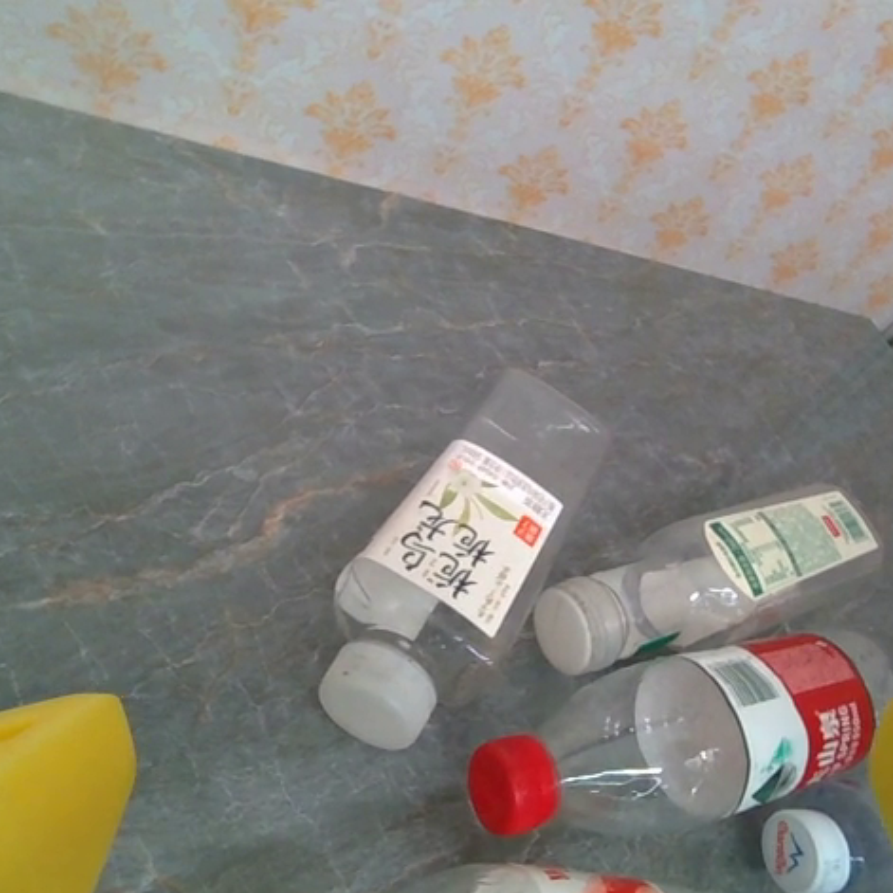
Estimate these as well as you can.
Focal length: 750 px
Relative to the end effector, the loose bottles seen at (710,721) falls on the right.
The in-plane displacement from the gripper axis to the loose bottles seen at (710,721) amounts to 8.2 centimeters to the right and 14.9 centimeters down.
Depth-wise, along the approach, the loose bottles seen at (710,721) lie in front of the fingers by 14.9 centimeters.
